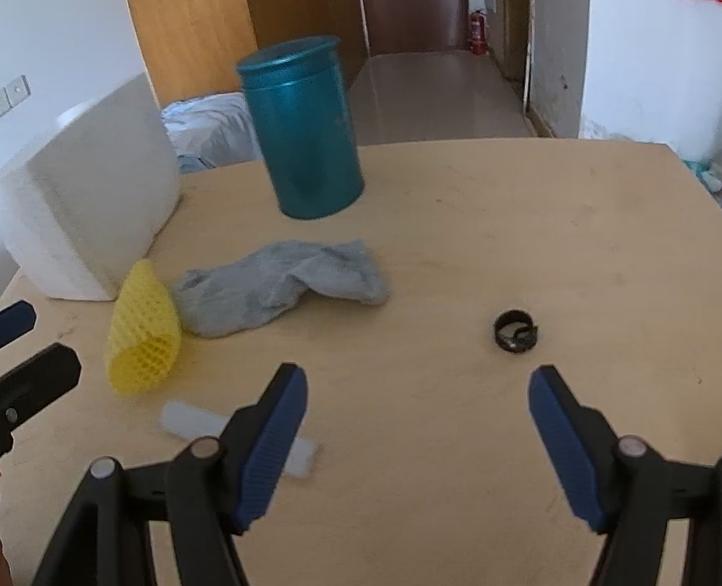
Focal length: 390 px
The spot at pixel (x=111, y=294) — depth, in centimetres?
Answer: The camera is 31.3 cm from the spot at pixel (x=111, y=294).
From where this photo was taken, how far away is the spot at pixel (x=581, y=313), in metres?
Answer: Close to 0.217 m.
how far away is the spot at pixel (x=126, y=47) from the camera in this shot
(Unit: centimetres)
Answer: Roughly 119.1 cm.
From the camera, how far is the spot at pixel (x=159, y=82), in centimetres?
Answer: Its depth is about 140.7 cm.
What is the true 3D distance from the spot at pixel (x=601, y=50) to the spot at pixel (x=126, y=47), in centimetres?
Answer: I'd say 191.6 cm.
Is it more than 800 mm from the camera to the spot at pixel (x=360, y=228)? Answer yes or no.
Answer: No.
